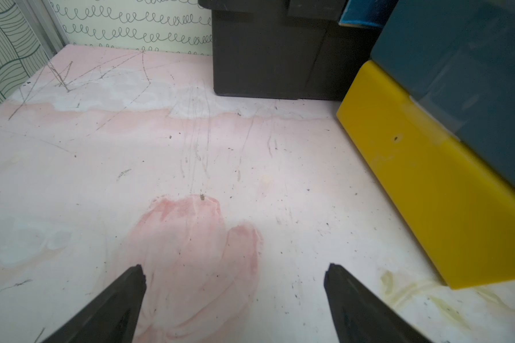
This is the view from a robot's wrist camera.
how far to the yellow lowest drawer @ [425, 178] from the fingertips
About 18.3 centimeters.
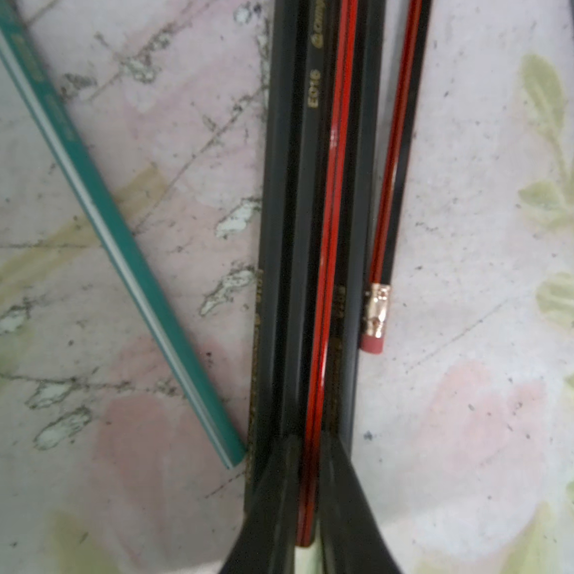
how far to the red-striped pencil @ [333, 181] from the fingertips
About 7.3 centimeters.
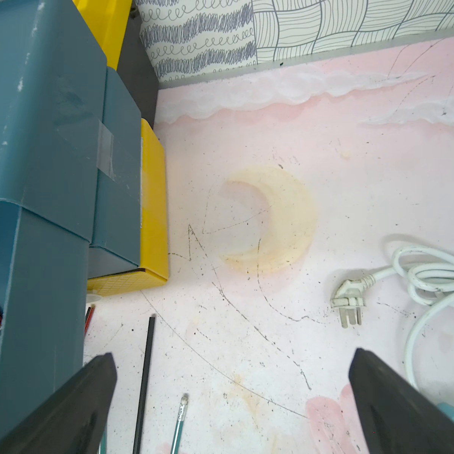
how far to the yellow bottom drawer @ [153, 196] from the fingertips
About 26.8 centimeters.
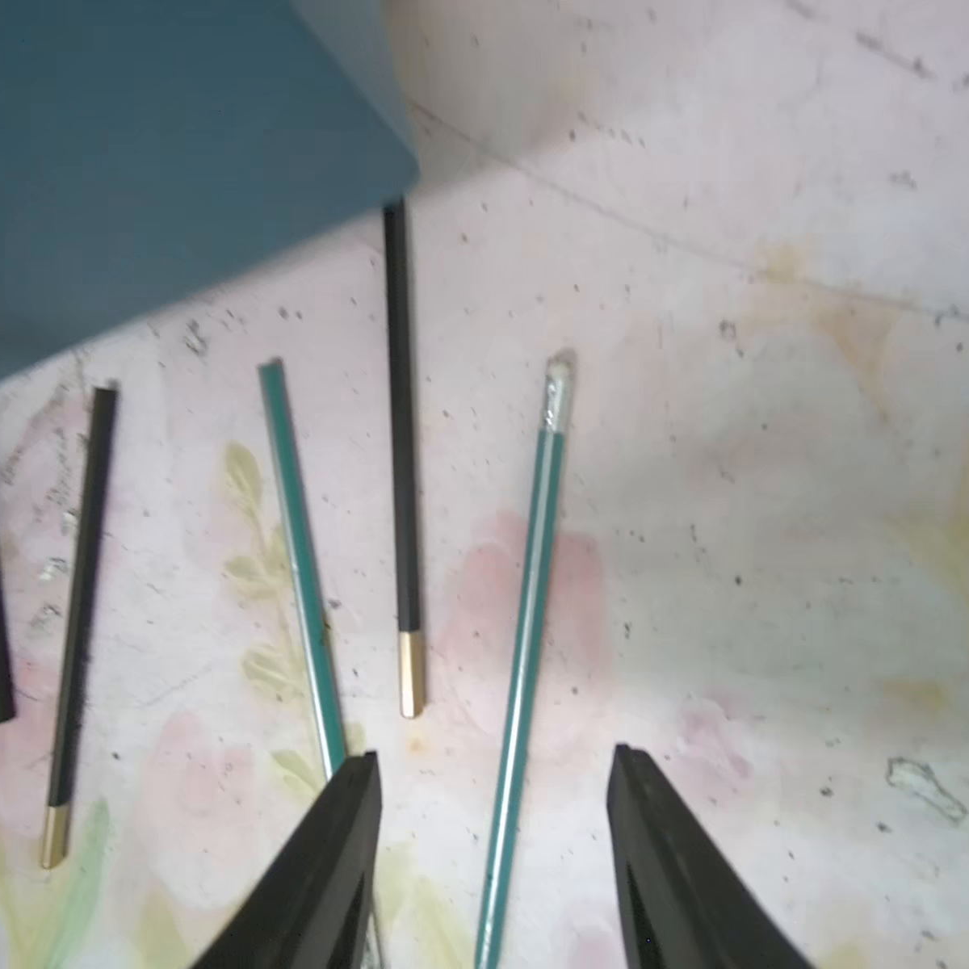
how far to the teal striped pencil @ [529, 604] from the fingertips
About 6.7 centimeters.
